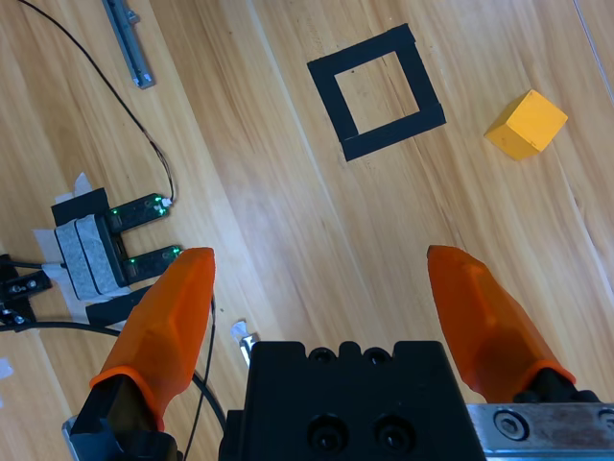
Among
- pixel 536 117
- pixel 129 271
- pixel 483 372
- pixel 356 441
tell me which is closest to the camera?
pixel 356 441

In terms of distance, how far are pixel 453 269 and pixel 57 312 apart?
1.261 feet

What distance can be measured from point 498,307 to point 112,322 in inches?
14.21

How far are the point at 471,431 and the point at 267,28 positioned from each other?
38.2 centimetres

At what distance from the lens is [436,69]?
0.36m

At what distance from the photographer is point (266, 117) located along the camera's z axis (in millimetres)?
360

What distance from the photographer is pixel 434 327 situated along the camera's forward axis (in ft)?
1.19

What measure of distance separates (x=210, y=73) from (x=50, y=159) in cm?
17.8

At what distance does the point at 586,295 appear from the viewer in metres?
0.36

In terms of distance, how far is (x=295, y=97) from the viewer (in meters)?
0.36

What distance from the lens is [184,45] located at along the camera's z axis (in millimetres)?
360

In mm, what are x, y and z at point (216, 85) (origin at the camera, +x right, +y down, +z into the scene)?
(-87, -147, 360)

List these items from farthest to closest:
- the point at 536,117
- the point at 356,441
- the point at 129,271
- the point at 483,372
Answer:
1. the point at 129,271
2. the point at 536,117
3. the point at 483,372
4. the point at 356,441

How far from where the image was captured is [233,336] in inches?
14.35

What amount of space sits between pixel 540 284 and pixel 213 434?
350mm

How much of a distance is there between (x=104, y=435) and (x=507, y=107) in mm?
391

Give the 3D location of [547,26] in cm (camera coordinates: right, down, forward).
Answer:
(22.9, -20.1, 35.3)

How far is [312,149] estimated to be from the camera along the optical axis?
0.36 meters

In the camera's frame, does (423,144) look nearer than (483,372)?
No

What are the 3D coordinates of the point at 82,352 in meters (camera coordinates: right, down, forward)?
(-0.220, 0.113, 0.367)

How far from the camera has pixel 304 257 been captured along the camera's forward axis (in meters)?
0.36

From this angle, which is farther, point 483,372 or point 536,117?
point 536,117

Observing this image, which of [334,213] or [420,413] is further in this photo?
[334,213]
